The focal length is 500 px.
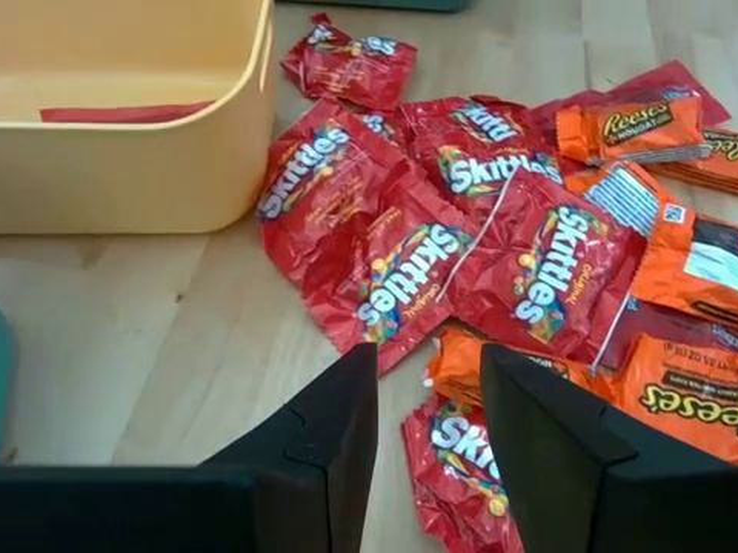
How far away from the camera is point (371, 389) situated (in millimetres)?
86

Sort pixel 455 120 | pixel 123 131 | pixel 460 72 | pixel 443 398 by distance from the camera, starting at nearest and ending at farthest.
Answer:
pixel 123 131 < pixel 443 398 < pixel 455 120 < pixel 460 72

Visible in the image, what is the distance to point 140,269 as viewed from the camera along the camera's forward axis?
0.237m

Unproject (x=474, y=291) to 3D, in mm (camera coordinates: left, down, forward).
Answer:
(-44, 6, 208)

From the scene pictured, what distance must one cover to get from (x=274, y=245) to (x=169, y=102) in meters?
0.127

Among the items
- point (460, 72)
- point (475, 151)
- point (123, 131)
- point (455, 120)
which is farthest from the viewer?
point (460, 72)

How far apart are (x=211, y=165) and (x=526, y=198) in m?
0.135

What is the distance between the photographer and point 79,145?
0.179m

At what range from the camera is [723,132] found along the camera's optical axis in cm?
25.4

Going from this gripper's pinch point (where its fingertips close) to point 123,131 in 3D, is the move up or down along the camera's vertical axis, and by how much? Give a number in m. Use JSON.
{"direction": "up", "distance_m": 0.069}

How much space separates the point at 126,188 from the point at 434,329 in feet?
0.456

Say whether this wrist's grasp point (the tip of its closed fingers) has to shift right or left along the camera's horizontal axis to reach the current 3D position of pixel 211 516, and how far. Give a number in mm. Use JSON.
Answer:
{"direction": "left", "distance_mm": 26}

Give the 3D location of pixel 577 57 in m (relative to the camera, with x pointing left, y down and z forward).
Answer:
(-0.137, -0.144, 0.320)

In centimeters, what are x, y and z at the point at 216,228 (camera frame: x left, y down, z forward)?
(7.2, -2.3, 23.9)

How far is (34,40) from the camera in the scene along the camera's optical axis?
0.951 ft

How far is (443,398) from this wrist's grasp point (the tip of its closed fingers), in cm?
8.9

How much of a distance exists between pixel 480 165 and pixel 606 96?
0.124 meters

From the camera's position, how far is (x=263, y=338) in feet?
0.713

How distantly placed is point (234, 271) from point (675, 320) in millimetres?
198

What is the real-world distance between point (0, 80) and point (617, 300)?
1.173 ft

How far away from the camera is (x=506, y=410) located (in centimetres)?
8.7

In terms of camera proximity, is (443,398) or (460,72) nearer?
(443,398)

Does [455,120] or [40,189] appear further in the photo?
[455,120]

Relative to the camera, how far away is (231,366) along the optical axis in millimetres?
211

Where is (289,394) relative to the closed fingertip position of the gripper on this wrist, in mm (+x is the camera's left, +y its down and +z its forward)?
(47, 28, 95)

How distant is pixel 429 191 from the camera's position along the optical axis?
23.3 centimetres

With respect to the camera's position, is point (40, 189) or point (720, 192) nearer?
point (40, 189)
